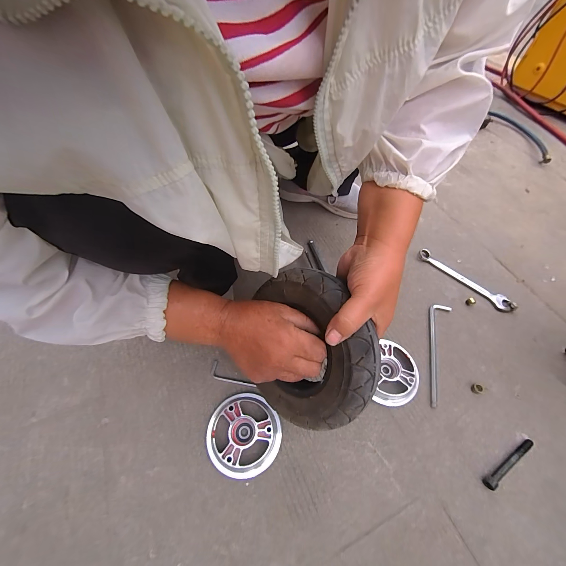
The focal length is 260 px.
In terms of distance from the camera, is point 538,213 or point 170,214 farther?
point 538,213

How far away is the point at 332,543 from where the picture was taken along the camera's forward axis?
329mm

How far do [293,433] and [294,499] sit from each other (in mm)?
77

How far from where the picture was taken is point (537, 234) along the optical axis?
2.046ft

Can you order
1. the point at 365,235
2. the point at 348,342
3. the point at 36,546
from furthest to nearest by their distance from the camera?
1. the point at 36,546
2. the point at 365,235
3. the point at 348,342

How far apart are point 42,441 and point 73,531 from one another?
0.415 ft

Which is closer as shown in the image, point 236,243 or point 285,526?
point 236,243

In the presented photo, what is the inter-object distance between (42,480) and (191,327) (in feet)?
1.080

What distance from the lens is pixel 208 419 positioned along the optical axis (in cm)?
39.7

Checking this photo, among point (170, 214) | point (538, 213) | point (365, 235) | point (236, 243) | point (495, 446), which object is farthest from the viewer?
point (538, 213)

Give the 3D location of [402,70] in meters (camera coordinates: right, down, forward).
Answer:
(0.080, -0.142, 0.175)

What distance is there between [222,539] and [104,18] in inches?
18.79

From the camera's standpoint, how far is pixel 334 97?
18.6 cm

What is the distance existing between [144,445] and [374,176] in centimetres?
46.8

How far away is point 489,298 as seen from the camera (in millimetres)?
518

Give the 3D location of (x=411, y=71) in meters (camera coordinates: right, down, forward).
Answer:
(0.086, -0.142, 0.176)

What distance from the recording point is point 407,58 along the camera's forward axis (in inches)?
6.65

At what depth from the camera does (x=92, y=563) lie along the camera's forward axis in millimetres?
312

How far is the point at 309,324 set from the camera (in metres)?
0.292

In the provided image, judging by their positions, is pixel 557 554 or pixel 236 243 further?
pixel 557 554

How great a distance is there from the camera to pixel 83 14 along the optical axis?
0.095m

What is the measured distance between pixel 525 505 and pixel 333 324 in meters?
0.392

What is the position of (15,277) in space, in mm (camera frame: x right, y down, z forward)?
(-193, -4, 189)
